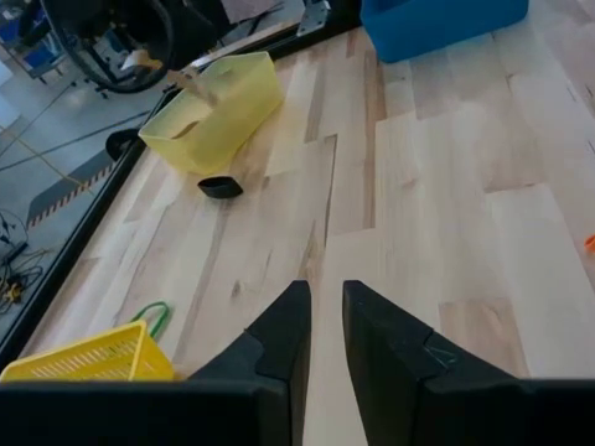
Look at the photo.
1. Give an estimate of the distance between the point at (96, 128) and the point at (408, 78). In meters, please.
4.088
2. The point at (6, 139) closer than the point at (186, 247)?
no
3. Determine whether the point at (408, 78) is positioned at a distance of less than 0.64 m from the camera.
yes
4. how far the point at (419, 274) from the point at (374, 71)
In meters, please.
0.329
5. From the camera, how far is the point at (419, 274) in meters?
0.291
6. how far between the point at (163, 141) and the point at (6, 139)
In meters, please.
5.892
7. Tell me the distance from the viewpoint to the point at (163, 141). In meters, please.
0.511
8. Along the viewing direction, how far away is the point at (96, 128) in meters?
3.893
